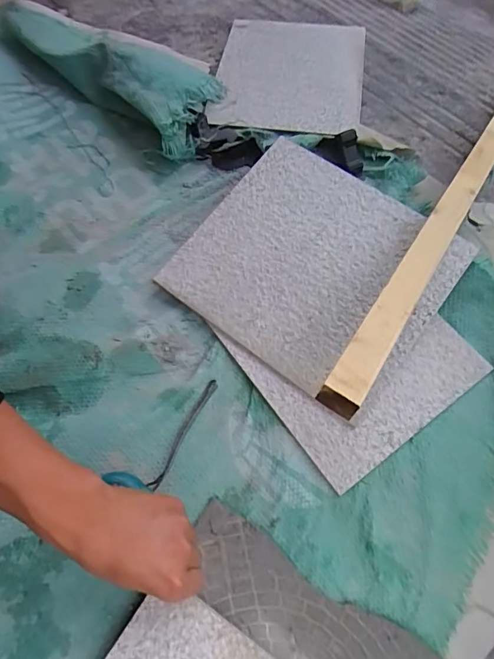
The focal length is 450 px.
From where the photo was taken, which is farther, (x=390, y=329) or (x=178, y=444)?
(x=178, y=444)

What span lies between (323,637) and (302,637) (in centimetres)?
1.9

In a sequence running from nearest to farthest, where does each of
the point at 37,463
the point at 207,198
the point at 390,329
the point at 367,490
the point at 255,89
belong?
the point at 37,463 → the point at 390,329 → the point at 367,490 → the point at 207,198 → the point at 255,89

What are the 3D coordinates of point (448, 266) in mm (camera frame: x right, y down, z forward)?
(247, -78, 548)

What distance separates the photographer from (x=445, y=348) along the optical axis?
21.45 inches

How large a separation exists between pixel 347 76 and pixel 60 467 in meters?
0.762

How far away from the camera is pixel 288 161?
63.5 cm

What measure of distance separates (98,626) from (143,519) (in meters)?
0.144

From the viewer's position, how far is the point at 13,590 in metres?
0.438

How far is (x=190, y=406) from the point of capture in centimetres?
50.9

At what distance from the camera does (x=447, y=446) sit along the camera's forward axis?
1.622 ft

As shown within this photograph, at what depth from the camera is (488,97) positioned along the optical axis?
2.640ft

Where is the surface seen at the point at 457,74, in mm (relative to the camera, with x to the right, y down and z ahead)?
(392, -475, 831)

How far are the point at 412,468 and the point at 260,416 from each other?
0.174 m

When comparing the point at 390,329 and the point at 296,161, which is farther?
the point at 296,161

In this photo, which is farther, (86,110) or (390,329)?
(86,110)

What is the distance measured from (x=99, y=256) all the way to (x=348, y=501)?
45.1 cm

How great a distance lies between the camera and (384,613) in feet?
1.407

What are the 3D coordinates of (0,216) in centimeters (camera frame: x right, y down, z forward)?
(-36.6, -16.8, 66.1)

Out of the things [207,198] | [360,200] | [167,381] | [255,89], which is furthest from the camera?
[255,89]

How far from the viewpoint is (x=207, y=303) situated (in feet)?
1.839

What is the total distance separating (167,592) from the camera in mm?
353

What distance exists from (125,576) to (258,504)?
163 millimetres
